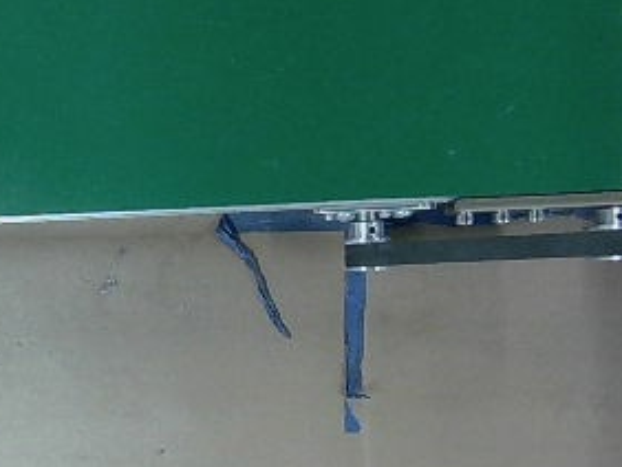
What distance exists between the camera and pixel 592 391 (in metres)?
0.496

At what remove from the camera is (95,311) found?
0.487 m

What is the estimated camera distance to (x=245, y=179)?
1.383 feet

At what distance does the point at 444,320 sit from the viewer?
0.494m

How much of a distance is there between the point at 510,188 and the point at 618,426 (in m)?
0.147

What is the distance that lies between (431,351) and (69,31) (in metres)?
0.221

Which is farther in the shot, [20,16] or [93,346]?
[93,346]

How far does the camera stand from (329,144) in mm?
423

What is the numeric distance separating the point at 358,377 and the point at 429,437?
0.044 meters

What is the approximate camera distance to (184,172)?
16.57 inches

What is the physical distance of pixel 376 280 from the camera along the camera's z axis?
1.617 feet

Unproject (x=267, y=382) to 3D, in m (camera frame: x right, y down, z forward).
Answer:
(-0.020, 0.071, 0.489)

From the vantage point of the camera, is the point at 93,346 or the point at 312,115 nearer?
the point at 312,115

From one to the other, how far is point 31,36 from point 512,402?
27.5cm

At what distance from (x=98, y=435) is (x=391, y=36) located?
0.753 ft

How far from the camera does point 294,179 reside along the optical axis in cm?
42.2

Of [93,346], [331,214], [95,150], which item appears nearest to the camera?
[95,150]

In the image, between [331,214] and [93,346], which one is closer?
[331,214]

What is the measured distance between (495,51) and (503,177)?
0.165 ft

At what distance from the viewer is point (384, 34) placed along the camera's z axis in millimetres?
426

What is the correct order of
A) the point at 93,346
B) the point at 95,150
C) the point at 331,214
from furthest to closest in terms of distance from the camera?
the point at 93,346, the point at 331,214, the point at 95,150

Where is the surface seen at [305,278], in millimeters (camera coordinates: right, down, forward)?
(-3, 22, 492)

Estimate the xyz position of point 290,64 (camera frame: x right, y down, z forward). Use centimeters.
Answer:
(-0.9, -6.8, 42.5)
